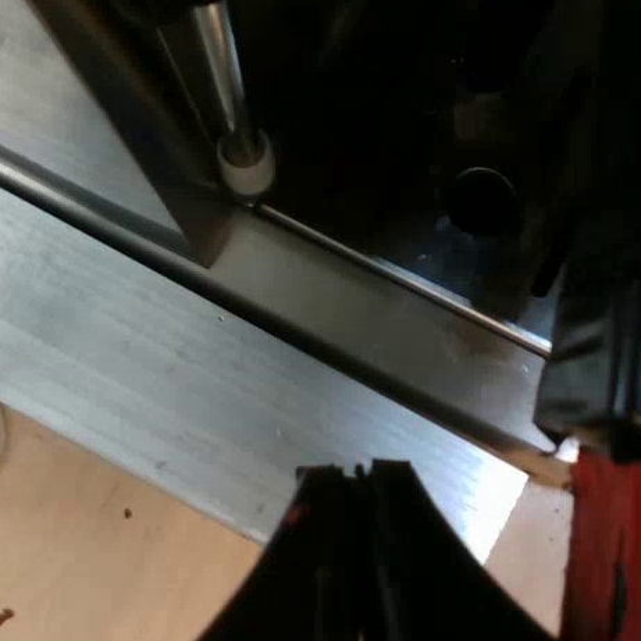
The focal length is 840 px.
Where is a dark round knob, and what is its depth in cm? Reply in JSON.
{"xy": [483, 199], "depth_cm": 22.6}
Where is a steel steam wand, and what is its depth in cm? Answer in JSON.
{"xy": [225, 92], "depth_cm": 15.6}
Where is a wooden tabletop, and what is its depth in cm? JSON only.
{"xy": [86, 558], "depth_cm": 26.4}
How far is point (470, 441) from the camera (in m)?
0.22
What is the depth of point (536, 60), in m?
0.23
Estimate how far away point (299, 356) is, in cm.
22.4
